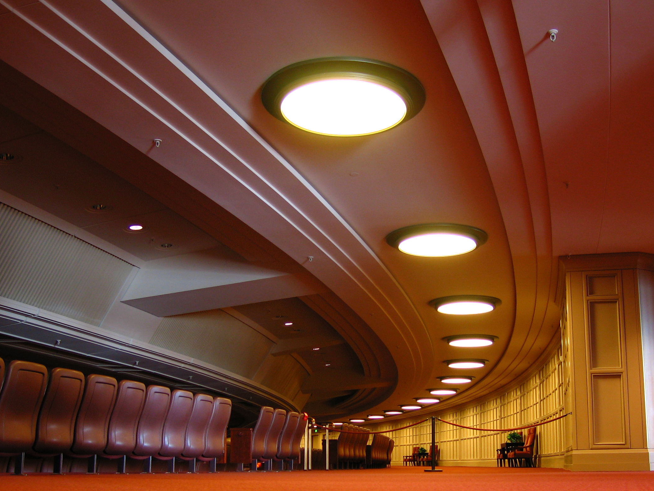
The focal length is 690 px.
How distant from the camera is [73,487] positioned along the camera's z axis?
14.5 feet

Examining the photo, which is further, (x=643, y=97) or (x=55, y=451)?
(x=55, y=451)

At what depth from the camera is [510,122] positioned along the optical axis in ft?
22.2

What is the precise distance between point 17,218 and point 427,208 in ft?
20.2

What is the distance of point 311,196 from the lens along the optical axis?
29.1 ft

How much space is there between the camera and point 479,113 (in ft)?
21.5

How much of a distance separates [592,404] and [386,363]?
33.8 ft

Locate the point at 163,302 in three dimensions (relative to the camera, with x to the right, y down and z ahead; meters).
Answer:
(-3.09, 1.08, 13.41)

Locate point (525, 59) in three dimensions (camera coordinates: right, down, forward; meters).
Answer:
(1.63, -1.53, 5.60)

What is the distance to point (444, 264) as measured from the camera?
1214cm

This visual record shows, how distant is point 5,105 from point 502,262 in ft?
26.1

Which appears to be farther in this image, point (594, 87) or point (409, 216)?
point (409, 216)

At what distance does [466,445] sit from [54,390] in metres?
26.3

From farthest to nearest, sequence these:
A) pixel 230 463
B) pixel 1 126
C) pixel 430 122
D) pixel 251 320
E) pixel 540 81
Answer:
pixel 251 320
pixel 230 463
pixel 1 126
pixel 430 122
pixel 540 81

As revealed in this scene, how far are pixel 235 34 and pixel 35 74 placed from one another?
5.92 ft

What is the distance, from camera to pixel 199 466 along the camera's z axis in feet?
36.0

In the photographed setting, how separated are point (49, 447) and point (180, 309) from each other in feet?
22.0

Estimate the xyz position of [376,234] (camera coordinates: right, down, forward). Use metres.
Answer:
(0.76, -0.17, 10.54)

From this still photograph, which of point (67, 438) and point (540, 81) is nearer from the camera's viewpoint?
point (540, 81)

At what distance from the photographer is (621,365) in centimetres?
1061

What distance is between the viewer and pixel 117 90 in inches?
252

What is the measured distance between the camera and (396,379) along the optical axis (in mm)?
23172

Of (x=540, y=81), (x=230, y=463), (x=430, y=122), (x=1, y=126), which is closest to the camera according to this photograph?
(x=540, y=81)
